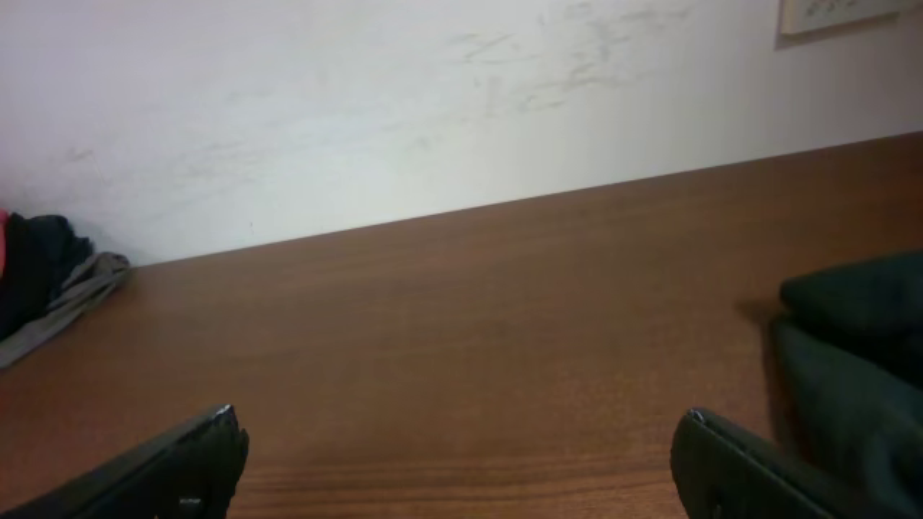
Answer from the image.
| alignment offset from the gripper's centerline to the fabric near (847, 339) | 234 millimetres to the right / 90 millimetres down |
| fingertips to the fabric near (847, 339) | 300 millimetres |
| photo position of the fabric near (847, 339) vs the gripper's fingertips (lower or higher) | higher |
